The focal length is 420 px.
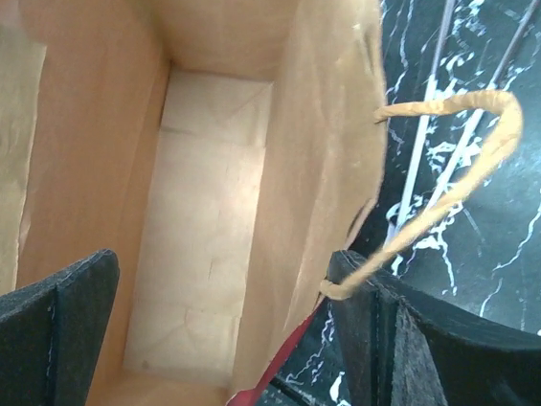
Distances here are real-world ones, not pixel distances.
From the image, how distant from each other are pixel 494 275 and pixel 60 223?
12.80 inches

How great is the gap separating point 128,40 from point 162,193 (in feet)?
0.461

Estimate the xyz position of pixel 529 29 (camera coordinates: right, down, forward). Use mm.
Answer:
(203, -137, 339)

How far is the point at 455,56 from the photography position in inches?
14.36

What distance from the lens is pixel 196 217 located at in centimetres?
37.6

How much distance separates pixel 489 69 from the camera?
352mm

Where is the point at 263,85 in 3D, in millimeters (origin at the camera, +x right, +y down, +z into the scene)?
(-7, -108, 385)

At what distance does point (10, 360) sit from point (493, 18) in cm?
40.4

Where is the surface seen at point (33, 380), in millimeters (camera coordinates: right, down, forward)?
(-49, 36, 81)

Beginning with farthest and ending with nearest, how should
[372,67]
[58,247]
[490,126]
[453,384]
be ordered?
[490,126] → [58,247] → [372,67] → [453,384]

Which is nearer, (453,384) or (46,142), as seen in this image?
(453,384)

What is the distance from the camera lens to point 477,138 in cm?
35.4

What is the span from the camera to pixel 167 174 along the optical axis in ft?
1.235

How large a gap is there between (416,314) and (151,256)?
12.32 inches

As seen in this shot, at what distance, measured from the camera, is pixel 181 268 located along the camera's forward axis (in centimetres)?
37.0

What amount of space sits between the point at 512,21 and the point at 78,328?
15.18 inches

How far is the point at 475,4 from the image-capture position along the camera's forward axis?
0.358 metres

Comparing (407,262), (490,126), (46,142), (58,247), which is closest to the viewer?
(46,142)

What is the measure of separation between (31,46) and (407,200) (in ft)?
1.025

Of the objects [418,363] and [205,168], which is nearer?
[418,363]

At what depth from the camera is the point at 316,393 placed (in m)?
0.419

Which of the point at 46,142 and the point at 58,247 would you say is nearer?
the point at 46,142

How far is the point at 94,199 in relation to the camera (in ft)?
0.860
